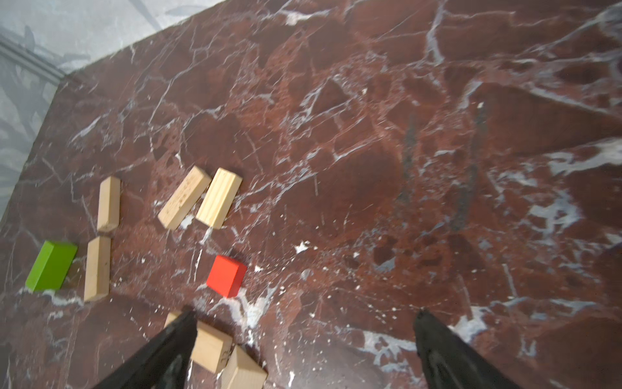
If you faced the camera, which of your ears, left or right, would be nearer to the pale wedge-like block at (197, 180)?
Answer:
right
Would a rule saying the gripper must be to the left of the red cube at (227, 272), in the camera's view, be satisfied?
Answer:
no
